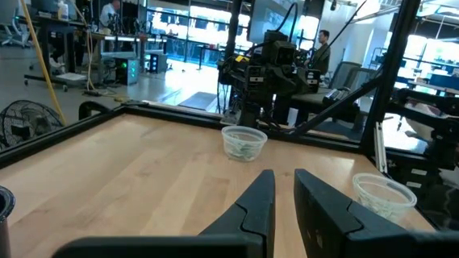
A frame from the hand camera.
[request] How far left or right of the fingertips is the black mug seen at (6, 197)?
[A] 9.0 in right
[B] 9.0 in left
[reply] [B] 9.0 in left
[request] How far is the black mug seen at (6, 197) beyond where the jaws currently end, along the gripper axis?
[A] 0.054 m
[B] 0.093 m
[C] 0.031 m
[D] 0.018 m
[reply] [B] 0.093 m
